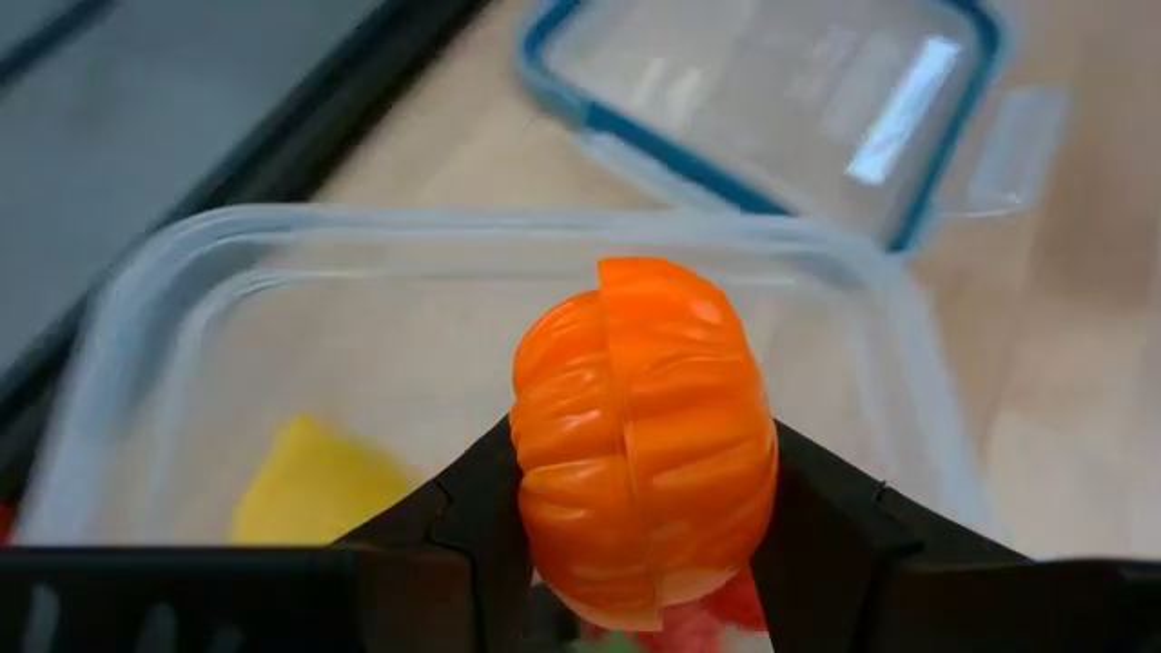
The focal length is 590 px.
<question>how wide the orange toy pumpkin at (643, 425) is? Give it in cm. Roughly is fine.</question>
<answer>4 cm</answer>
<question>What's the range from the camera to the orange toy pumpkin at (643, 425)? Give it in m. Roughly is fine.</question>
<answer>0.07 m</answer>
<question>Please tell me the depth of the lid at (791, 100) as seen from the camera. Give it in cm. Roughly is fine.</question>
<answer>23 cm</answer>
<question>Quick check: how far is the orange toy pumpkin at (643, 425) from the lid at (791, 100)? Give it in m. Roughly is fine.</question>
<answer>0.21 m</answer>
